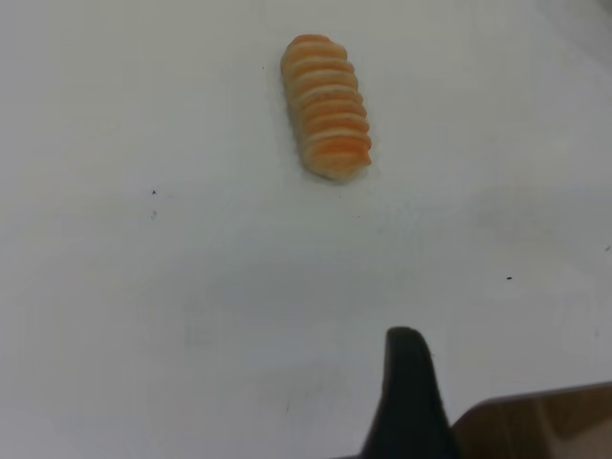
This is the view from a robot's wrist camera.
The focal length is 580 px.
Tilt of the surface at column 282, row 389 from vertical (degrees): 90
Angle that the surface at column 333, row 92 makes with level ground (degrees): 8
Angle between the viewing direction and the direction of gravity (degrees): 28
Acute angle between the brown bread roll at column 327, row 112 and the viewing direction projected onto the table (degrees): 12
